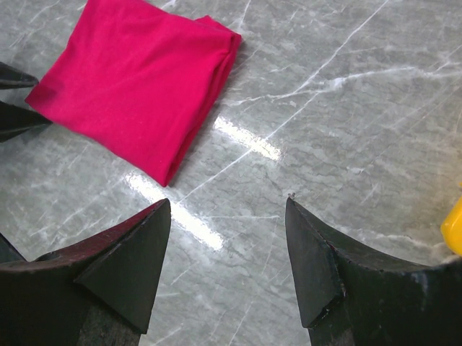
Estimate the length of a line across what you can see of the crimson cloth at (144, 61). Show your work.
Physical size ≈ 19.6 cm
Opposite edges: (97, 141), (172, 14)
Size in pixels = sqrt((172 - 97)^2 + (141 - 14)^2) = 147 px
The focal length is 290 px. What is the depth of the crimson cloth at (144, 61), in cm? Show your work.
Distance from the camera = focal length * physical size / size in pixels = 290 * 19.6 / 147 = 38.7 cm
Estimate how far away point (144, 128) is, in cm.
36.4
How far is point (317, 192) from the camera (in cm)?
31.8
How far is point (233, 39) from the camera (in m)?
0.341
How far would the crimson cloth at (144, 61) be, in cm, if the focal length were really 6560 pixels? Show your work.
Distance from the camera = focal length * physical size / size in pixels = 6560 * 19.6 / 147 = 874.7 cm
